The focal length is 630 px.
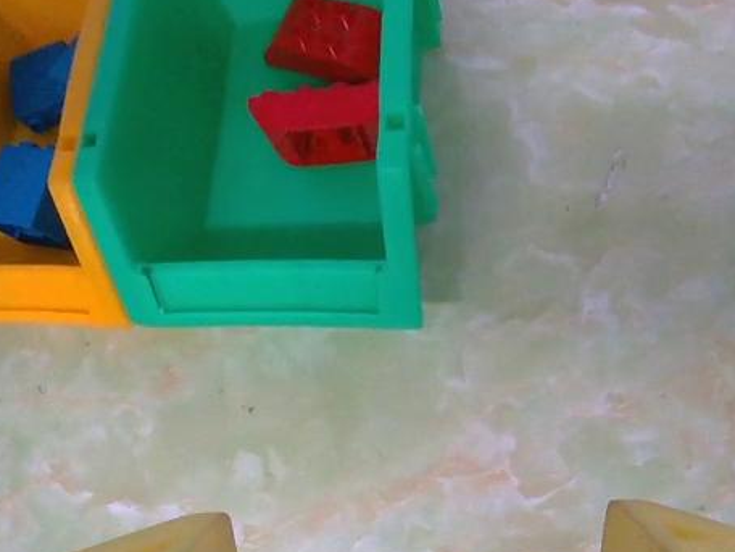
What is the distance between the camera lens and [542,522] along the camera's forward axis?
0.751 feet

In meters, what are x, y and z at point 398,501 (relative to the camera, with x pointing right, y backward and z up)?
(0.012, -0.244, -0.088)

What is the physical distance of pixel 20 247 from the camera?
32.4cm

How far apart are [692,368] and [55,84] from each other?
328 mm

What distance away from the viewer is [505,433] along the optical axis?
242 millimetres

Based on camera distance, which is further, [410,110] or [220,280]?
[220,280]

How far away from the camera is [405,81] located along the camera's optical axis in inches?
8.27

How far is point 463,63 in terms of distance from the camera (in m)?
0.297

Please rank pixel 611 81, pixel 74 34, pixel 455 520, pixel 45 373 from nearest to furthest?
pixel 455 520, pixel 611 81, pixel 45 373, pixel 74 34

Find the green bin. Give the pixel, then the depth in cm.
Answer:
[273, 289], 24.1 cm

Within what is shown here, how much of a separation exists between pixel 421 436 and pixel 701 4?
229 mm

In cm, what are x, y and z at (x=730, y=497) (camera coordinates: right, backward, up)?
(13.1, -21.5, -8.0)

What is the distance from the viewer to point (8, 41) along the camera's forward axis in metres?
0.346

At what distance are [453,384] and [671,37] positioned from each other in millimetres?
183

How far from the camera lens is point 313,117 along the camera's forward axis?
26.7 centimetres

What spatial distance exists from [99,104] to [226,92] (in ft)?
0.304

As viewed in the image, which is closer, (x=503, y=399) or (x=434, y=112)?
(x=503, y=399)

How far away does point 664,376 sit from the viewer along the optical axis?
0.233 metres
